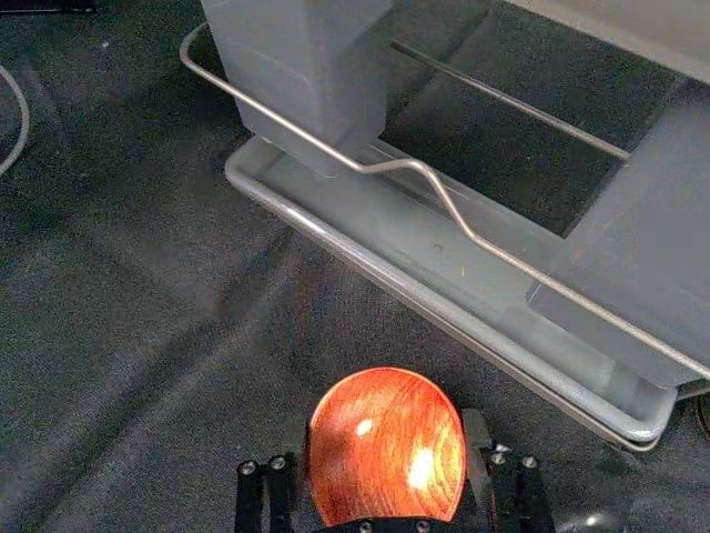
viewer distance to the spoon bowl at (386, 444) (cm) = 16.5
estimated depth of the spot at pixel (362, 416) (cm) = 17.3
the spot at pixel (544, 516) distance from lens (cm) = 11.4
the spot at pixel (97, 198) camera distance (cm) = 24.4
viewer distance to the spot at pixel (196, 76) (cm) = 28.7
